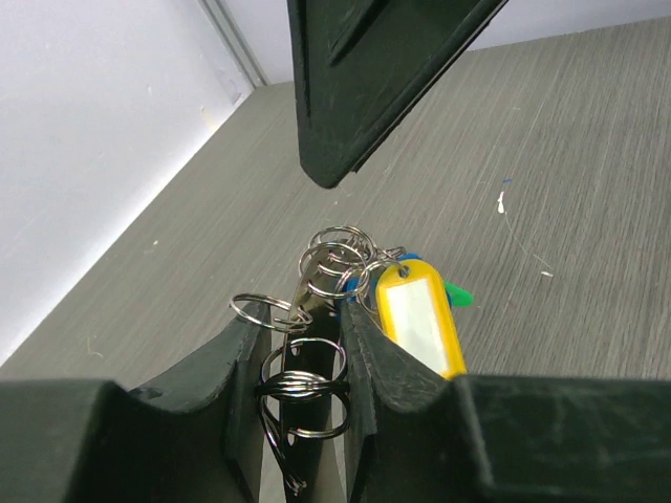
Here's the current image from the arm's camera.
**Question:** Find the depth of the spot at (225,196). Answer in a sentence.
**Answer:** The range from the camera to the spot at (225,196) is 62.8 centimetres.

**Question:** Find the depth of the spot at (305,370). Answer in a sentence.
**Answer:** The range from the camera to the spot at (305,370) is 12.2 centimetres.

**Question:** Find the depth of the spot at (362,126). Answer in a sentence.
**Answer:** The range from the camera to the spot at (362,126) is 12.3 centimetres.

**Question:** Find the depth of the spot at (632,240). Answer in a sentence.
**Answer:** The range from the camera to the spot at (632,240) is 33.0 centimetres.

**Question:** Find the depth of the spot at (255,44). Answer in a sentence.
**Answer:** The range from the camera to the spot at (255,44) is 82.1 centimetres.

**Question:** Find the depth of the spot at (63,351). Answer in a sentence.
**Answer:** The range from the camera to the spot at (63,351) is 53.9 centimetres.

